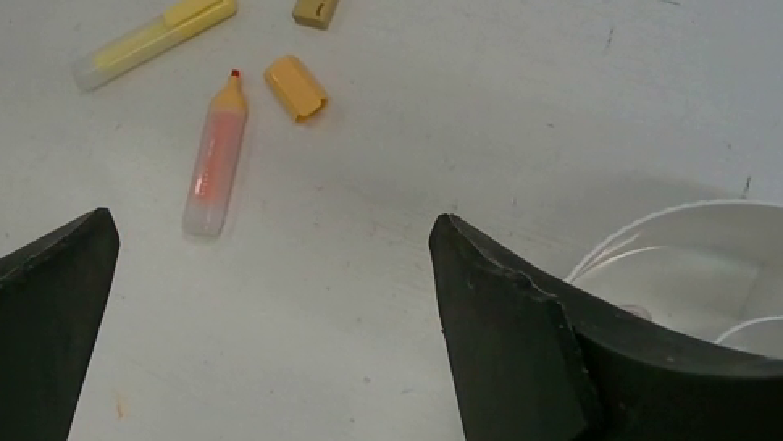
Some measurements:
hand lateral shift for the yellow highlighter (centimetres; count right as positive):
-9
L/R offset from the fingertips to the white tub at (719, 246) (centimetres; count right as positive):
+19
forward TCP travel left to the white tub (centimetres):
6
